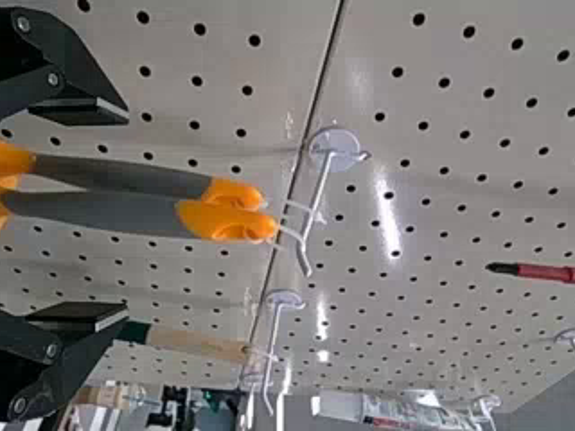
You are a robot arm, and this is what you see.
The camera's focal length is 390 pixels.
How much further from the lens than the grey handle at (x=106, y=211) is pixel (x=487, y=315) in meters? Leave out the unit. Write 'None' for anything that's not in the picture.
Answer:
0.220
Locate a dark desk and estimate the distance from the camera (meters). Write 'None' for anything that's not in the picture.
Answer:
None
